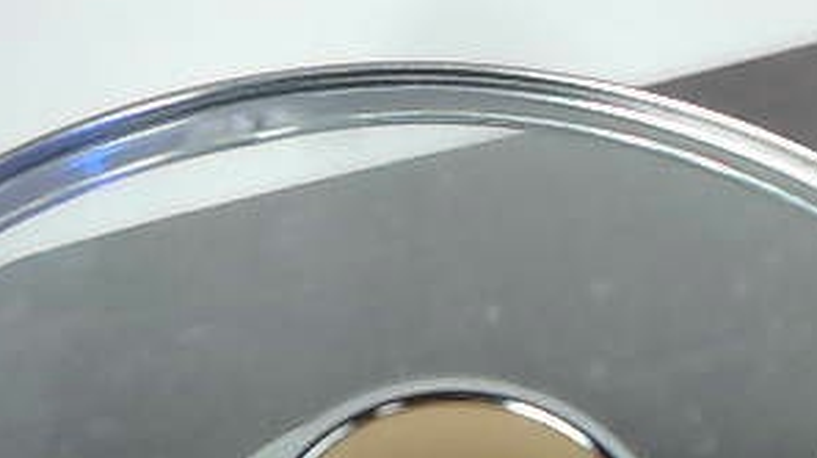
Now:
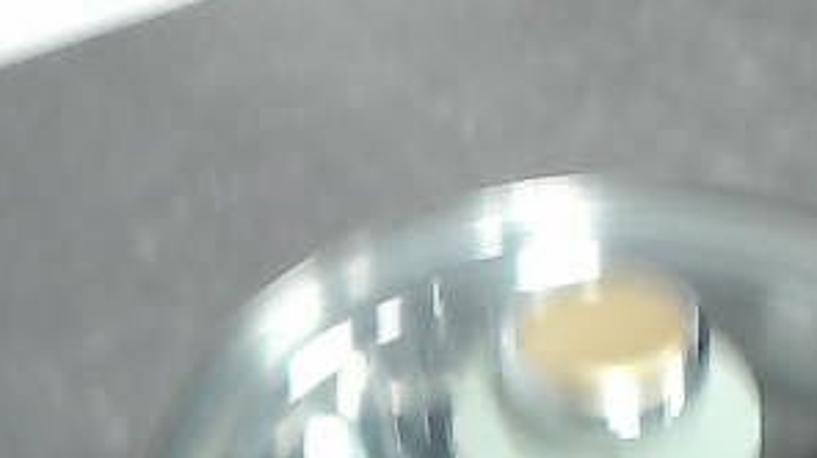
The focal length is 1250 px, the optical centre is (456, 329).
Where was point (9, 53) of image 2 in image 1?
[638, 89]
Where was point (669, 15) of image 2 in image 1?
out of view
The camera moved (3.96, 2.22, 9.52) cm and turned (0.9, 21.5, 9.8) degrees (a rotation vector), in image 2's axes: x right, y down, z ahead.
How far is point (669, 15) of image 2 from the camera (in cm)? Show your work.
Match in image 1: out of view, so can't triangulate
Estimated depth ~ 73.8 cm
